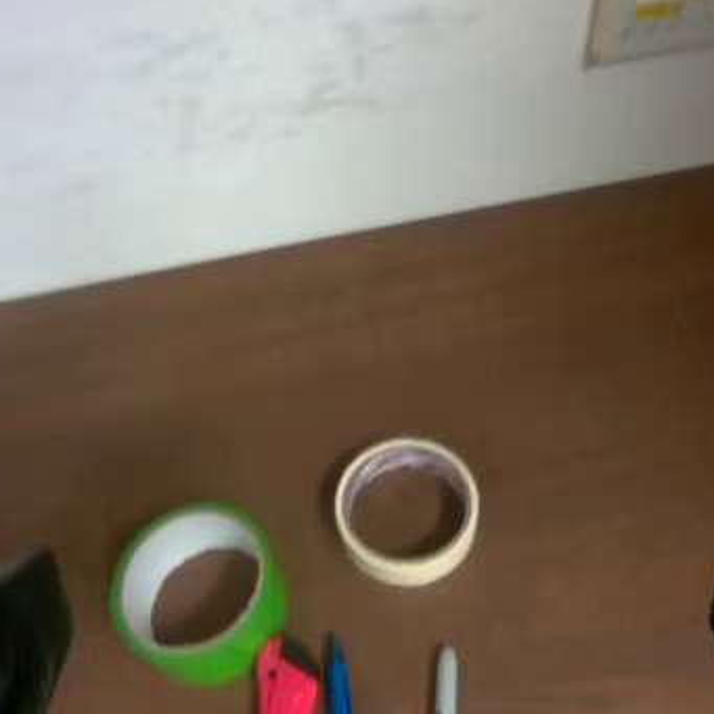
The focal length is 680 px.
Question: Which half of the picture (right or left) would you mask so that the green tape roll disappears?
Answer: left

Question: Reading the camera's view from left to right, is the gripper reached after the green tape roll?
Answer: yes

